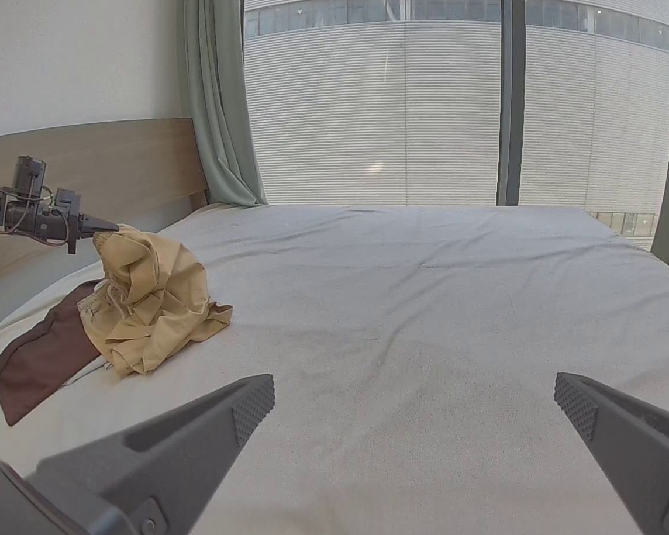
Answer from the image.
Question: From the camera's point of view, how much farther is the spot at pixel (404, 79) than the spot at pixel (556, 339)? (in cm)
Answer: The spot at pixel (404, 79) is farther by 82.8 cm.

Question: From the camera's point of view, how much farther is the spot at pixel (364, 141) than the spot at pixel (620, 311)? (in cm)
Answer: The spot at pixel (364, 141) is farther by 99.9 cm.

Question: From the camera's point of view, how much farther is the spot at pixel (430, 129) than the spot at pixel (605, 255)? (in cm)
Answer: The spot at pixel (430, 129) is farther by 66.6 cm.

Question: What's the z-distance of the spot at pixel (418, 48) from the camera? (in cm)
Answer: It's about 118.8 cm away.

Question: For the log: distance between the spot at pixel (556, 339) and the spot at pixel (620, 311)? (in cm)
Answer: The distance is about 20.2 cm.

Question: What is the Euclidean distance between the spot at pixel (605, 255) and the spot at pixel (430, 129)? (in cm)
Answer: About 100.7 cm, straight-line.

